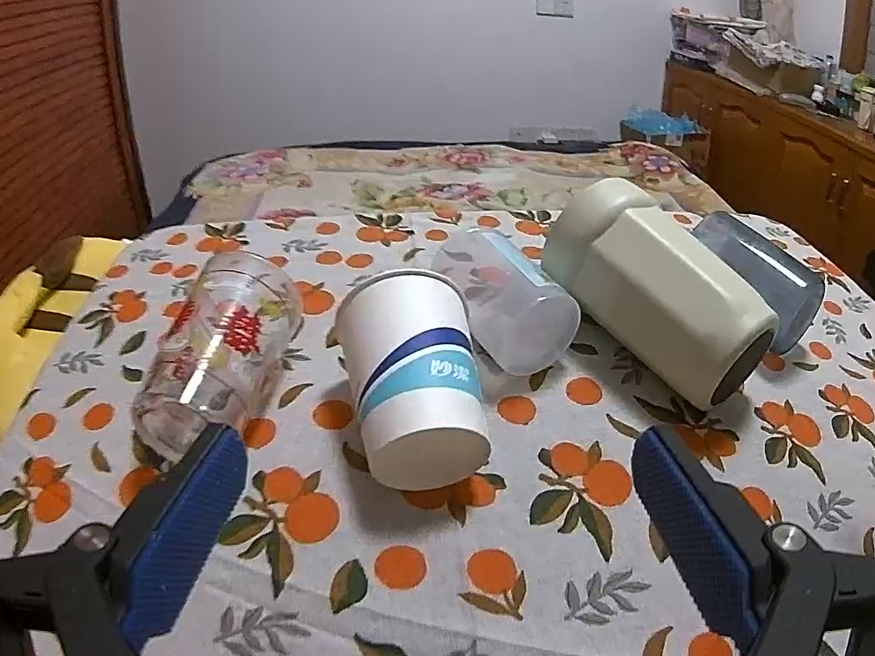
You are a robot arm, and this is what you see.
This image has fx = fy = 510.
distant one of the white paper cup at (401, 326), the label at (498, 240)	The label.
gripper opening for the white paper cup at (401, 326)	5.5 cm.
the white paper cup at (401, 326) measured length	10.2 cm.
